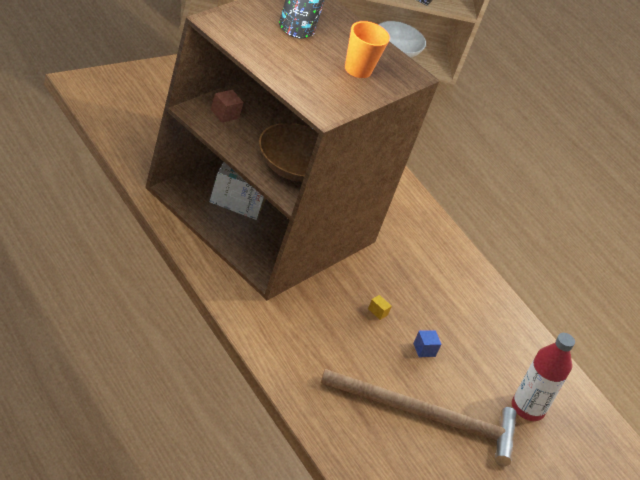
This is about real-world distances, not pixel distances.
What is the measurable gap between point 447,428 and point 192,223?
0.593 m

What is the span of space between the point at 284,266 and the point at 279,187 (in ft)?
0.462

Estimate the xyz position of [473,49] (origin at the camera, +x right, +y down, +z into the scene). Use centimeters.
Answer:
(51.5, -63.9, 467.4)

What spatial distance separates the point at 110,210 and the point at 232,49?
143.7cm

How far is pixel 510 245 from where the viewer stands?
397.1 centimetres

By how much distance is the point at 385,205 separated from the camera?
2547mm

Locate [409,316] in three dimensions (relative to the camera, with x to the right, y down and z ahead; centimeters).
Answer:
(16.1, 13.7, 250.2)

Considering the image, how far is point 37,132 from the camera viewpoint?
3.789 metres

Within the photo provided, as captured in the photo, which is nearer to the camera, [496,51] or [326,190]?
[326,190]

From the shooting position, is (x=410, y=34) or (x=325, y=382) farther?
(x=410, y=34)

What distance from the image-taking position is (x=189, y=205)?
2.550 m

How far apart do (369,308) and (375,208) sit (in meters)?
0.184

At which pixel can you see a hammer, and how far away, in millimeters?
[433,412], 2316 millimeters

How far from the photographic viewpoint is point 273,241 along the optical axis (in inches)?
99.95

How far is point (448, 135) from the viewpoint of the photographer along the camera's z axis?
168.48 inches

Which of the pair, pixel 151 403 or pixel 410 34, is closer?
pixel 151 403

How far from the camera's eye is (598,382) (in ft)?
11.989

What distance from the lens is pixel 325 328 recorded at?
242.4 cm
